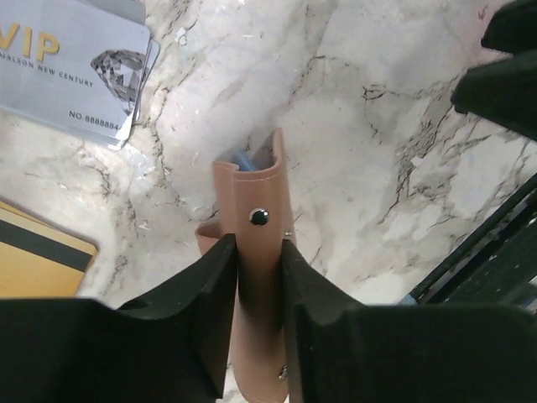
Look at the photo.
Determine where the silvery-grey card lies with respect to the gripper's fingertips, reporting x, y, z in meters with camera axes x forward, y left, z up.
Answer:
(-0.001, 0.083, 0.086)
